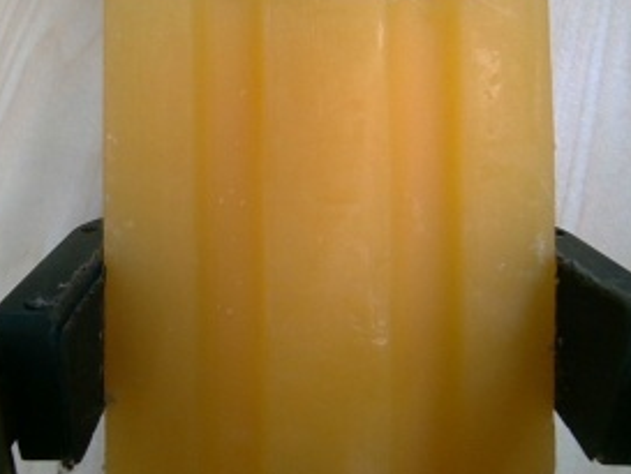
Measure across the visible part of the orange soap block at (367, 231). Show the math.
Physical size ≈ 6.8 cm
Opposite edges: (105, 231), (553, 231)
Apparent size = 553 − 105 = 448 px
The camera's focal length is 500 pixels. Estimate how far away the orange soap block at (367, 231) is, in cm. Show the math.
Distance from the camera = focal length × physical size / apparent size = 500 × 6.8 / 448 = 7.6 cm
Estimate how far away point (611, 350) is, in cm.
6.7
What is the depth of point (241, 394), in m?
0.07
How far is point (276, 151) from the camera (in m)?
0.07
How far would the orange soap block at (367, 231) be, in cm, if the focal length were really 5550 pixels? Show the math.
Distance from the camera = focal length × physical size / apparent size = 5550 × 6.8 / 448 = 84.2 cm
